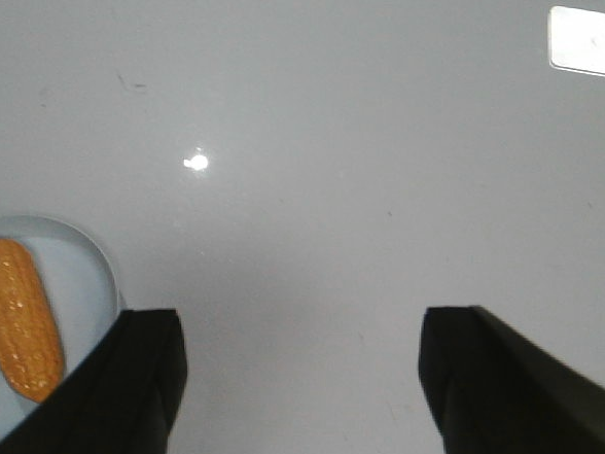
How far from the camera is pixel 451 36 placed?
55.2cm

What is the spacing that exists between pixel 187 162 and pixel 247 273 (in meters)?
0.124

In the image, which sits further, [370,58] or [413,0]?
[413,0]

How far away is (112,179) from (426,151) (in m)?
0.296

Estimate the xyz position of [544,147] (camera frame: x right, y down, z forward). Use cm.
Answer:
(23.5, -7.7, 50.0)

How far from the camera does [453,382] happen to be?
0.302 ft

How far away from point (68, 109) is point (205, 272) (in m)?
0.217

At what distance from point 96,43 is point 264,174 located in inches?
9.21

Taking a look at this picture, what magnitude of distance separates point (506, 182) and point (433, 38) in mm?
183

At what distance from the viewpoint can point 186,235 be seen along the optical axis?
0.442 m

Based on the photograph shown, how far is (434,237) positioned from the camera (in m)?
0.455

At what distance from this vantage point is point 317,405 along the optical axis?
0.394 meters

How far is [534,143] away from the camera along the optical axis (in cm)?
50.2

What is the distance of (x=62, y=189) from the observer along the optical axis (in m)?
0.452

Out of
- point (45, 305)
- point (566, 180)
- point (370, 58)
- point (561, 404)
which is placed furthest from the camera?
point (370, 58)

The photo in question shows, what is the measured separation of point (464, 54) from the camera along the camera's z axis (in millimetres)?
543

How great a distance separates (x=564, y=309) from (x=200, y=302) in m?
0.304

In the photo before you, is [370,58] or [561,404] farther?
[370,58]

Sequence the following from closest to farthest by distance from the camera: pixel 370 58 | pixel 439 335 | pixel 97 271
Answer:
pixel 439 335, pixel 97 271, pixel 370 58

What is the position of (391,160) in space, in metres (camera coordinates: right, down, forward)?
(0.085, -0.064, 0.484)

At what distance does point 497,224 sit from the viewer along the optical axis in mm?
463

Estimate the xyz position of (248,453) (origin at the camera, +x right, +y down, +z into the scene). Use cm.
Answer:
(-4.0, 16.5, 37.8)
